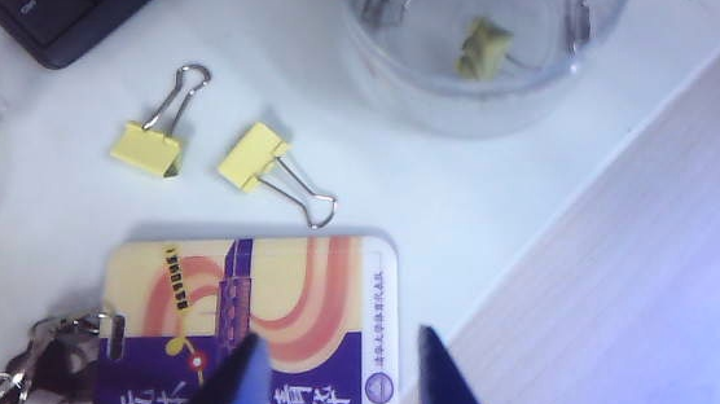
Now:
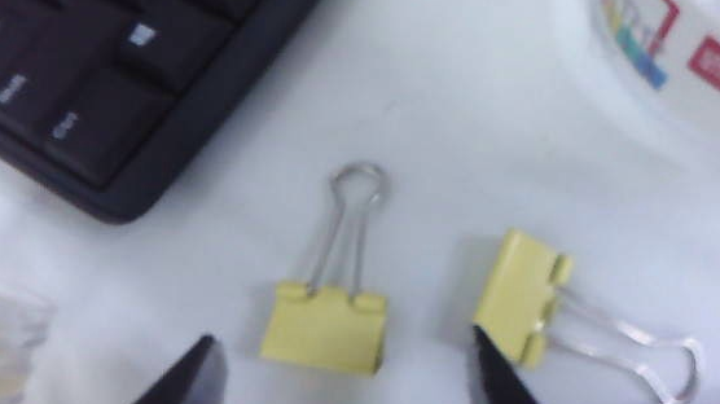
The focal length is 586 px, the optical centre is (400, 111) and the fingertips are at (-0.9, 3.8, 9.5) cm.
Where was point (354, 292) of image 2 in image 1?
[167, 134]
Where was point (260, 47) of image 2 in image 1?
out of view
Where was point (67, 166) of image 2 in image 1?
[27, 30]
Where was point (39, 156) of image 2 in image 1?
[13, 20]
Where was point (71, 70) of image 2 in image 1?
out of view
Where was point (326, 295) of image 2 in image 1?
[153, 133]
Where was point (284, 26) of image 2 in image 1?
out of view
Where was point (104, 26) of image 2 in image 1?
out of view
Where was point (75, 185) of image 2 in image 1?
[30, 42]
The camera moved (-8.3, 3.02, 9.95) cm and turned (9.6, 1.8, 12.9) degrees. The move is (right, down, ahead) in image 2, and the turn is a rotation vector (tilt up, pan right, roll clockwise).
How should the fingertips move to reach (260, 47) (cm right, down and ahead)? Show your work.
In image 1: out of view, so can't triangulate
Depth ≈ 15.7 cm
Right of the camera = (x − centre x) × depth / focal length = (260 − 400) × 15.7 / 586 = -3.8 cm
Down from the camera = (y − centre y) × depth / focal length = (47 − 111) × 15.7 / 586 = -1.7 cm
From the fingertips = (right, down, depth) − fingertips = (-3.8, -1.7, 15.7) − (-0.9, 3.8, 9.5) = (-2.9, -5.5, 6.2) cm
Between the fingers? no
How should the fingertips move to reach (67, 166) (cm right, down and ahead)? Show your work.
In image 1: (27, 30)
Lens distortion: small
Without the rotation = (27, 30) rotated by (-9.6, -1.8, -12.9) degrees = (2, 217)
Parallax in x = 2 − 67 = -65 px
Pixels from centre = 2 − 400 = -398 px
Depth = (focal length × move right − pixels from centre × move ahead) / parallax = (586 × (-8.3) − (-398) × 9.95) / (-65) = (-4863.8 − (-3960.1)) / (-65) = -903.7 / (-65) = 13.9 cm
Right of the camera = (x − centre x) × depth / focal length = (67 − 400) × 13.9 / 586 = -7.9 cm
Down from the camera = (y − centre y) × depth / focal length = (166 − 111) × 13.9 / 586 = 1.3 cm
From the fingertips = (right, down, depth) − fingertips = (-7.9, 1.3, 13.9) − (-0.9, 3.8, 9.5) = (-7.0, -2.5, 4.4) cm
Between the fingers? no
